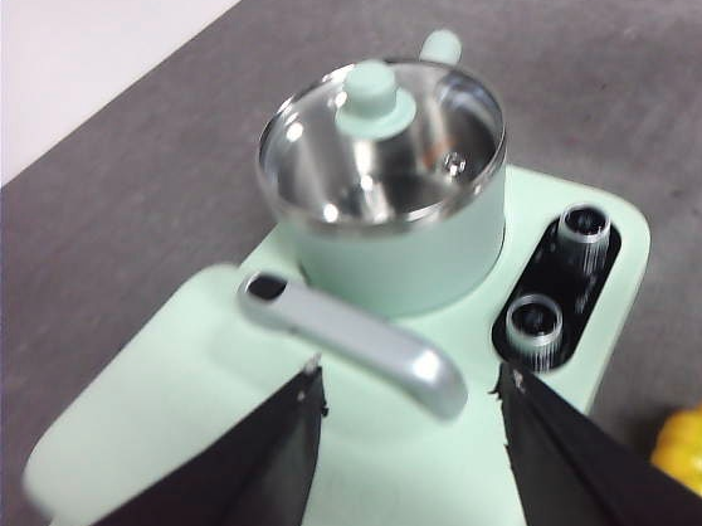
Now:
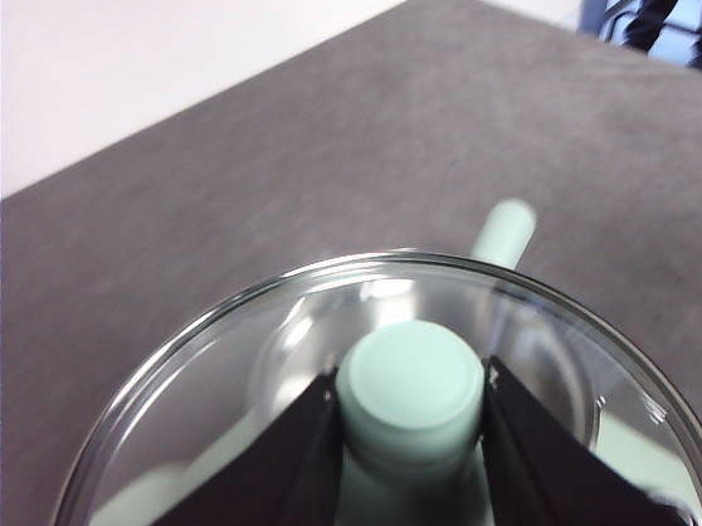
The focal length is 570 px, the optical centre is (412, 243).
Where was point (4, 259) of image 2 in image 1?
[58, 195]
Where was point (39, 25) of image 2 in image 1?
[34, 0]
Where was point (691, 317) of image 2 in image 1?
[615, 111]
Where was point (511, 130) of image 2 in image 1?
[450, 6]
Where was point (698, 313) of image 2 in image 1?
[621, 107]
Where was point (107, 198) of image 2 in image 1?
[125, 135]
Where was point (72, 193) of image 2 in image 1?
[96, 138]
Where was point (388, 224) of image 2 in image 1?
hidden
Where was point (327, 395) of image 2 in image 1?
on the gripper
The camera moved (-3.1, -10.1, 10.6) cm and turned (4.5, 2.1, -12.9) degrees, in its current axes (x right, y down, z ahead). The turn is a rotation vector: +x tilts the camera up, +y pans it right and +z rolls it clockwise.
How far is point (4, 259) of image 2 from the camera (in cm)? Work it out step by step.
In image 1: (58, 195)
Lens distortion: small
With the camera's turn undone = (58, 195) rotated by (-4.5, -2.1, 12.9) degrees = (47, 158)
Parallax in y = 158 − 259 = -101 px
Pixels from centre = 158 − 243 = -85 px
Depth = (focal length × move down − pixels from centre × move ahead) / parallax = (570 × (-10.1) − (-85) × 10.6) / (-101) = (-5757 − (-901)) / (-101) = -4856 / (-101) = 48.1 cm
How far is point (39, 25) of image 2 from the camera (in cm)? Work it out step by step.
In image 1: (34, 0)
Lens distortion: small
With the camera's turn undone = (34, 0) rotated by (-4.5, -2.1, 12.9) degrees = (76, -32)
Parallax in y = -32 − 25 = -57 px
Pixels from centre = -32 − 243 = -275 px
Depth = (focal length × move down − pixels from centre × move ahead) / parallax = (570 × (-10.1) − (-275) × 10.6) / (-57) = (-5757 − (-2915)) / (-57) = -2842 / (-57) = 49.9 cm
